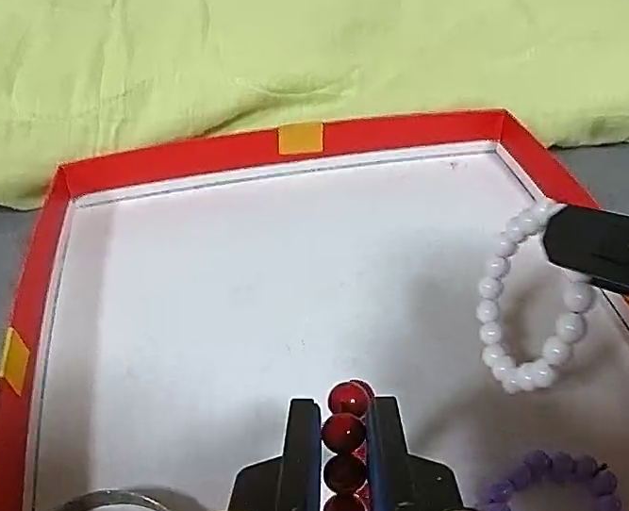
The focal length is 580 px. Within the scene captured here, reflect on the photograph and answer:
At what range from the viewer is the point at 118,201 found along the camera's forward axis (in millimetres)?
313

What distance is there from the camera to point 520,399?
0.689 feet

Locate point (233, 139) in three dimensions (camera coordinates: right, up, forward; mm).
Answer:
(-45, 64, 312)

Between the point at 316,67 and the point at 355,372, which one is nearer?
the point at 355,372

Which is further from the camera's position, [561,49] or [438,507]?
[561,49]

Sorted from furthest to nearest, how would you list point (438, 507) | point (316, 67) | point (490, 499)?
point (316, 67), point (490, 499), point (438, 507)

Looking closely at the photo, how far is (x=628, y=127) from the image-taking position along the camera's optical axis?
362 mm

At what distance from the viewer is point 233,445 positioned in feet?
0.647

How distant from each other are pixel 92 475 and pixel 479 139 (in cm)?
28.1

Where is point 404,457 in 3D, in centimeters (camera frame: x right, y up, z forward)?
(1.6, -3.5, 9.6)

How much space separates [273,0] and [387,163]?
5.17 inches

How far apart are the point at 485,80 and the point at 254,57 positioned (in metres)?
0.145

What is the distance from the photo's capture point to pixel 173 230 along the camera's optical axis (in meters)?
0.292

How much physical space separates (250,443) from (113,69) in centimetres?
23.0

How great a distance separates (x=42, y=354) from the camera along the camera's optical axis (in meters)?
0.227

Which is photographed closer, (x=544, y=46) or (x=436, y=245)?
(x=436, y=245)

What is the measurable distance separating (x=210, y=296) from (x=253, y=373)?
0.161ft

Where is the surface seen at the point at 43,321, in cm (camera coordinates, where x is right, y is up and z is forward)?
(-12.1, -2.9, 23.7)

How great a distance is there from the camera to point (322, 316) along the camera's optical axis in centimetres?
24.5

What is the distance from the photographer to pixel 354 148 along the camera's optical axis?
32.9 cm

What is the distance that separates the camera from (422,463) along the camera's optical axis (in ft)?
0.314

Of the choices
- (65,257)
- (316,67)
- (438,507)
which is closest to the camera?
(438,507)

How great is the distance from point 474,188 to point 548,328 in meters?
0.107
